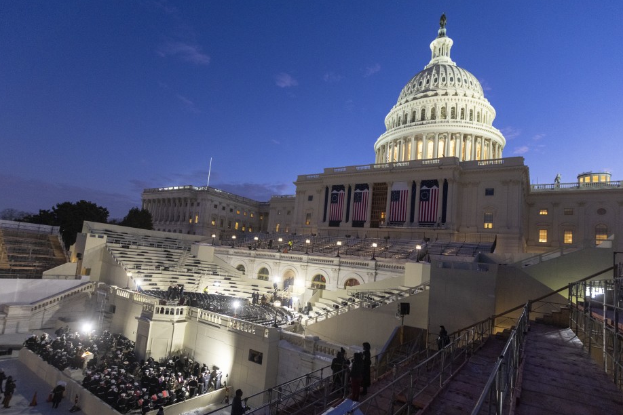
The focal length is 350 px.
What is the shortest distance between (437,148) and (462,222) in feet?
78.1

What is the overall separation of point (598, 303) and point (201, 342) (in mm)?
19861

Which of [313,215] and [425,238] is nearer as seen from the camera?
[425,238]

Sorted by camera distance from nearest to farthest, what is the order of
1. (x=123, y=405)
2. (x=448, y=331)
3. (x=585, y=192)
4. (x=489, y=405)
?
(x=489, y=405), (x=123, y=405), (x=448, y=331), (x=585, y=192)

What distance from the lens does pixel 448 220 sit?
45.4 metres

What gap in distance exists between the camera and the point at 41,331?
92.8 ft

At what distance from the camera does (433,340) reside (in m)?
19.7

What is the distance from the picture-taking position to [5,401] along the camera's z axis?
16.2 m

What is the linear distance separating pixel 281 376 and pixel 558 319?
45.4ft

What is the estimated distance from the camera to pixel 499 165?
45.1m

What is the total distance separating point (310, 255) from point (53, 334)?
21.3 metres

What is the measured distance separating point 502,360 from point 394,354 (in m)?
14.7

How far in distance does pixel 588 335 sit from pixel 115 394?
1911 centimetres

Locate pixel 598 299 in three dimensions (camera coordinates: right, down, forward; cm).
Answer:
(1296, 415, 1543)

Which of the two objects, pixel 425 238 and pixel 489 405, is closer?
pixel 489 405

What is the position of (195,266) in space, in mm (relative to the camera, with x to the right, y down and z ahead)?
(-12738, 6489, 39171)

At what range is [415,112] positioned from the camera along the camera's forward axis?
73292mm

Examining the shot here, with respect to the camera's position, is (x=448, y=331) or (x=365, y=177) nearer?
(x=448, y=331)

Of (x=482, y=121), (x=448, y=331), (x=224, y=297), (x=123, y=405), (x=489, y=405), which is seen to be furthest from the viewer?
(x=482, y=121)

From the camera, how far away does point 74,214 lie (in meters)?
51.4

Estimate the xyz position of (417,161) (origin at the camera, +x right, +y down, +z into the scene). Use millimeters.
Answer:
(15145, -6552, 49736)

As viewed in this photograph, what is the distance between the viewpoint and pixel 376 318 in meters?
20.4

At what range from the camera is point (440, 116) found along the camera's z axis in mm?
70530
